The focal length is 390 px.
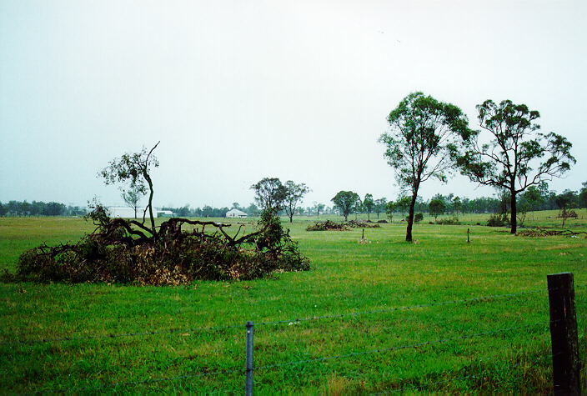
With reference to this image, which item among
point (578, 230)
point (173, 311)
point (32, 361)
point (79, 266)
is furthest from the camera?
point (578, 230)

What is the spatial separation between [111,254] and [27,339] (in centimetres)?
685

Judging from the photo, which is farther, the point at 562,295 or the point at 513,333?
the point at 513,333

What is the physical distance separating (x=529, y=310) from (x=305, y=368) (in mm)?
6710

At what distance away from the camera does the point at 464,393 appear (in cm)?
541

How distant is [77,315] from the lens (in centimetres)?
933

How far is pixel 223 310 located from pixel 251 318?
3.30 feet

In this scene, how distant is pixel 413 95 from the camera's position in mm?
35375

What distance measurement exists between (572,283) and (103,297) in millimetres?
11416

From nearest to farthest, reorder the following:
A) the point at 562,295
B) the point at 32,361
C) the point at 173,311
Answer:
the point at 562,295 < the point at 32,361 < the point at 173,311

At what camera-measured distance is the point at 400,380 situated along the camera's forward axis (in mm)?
5746

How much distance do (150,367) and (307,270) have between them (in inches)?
456

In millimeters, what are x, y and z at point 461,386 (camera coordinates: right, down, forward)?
(2420, 2714, 5602)

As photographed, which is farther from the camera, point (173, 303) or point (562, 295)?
point (173, 303)

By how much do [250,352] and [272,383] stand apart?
2.33m

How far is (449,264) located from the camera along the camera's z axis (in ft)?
62.3

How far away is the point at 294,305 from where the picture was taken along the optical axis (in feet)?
34.2

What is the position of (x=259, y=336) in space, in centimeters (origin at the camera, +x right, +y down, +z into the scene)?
(-68, 277, 778)

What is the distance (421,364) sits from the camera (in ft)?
20.8

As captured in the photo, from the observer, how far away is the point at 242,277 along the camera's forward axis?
15.1 meters

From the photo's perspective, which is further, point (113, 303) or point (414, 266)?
point (414, 266)

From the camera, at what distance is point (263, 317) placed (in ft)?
30.2

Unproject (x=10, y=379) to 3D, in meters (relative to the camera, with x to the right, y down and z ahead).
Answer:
(-4.20, 2.70, 5.77)
